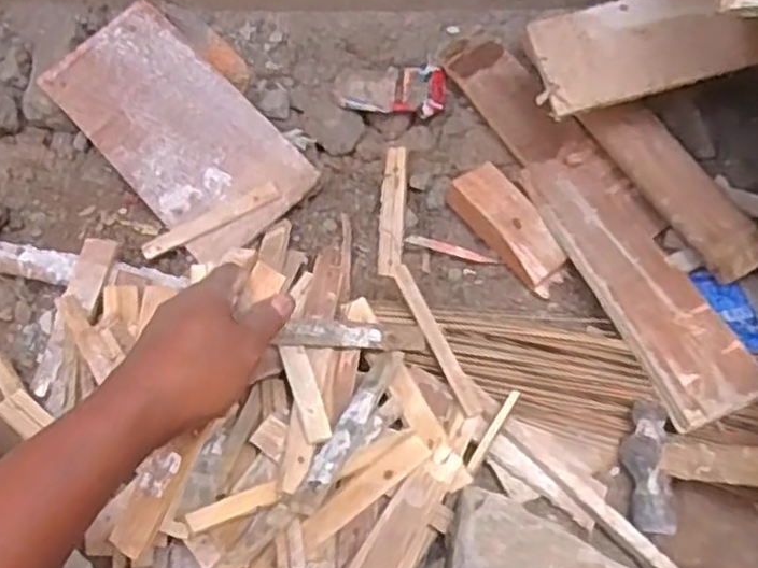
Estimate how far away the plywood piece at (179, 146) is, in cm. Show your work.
Edges: (93, 36), (268, 228)
Physical size: about 29.3 cm
Size in pixels = sqrt((268 - 93)^2 + (228 - 36)^2) = 260 px
Focal length: about 770 px
Distance from the camera = focal length * physical size / size in pixels = 770 * 29.3 / 260 = 86.8 cm
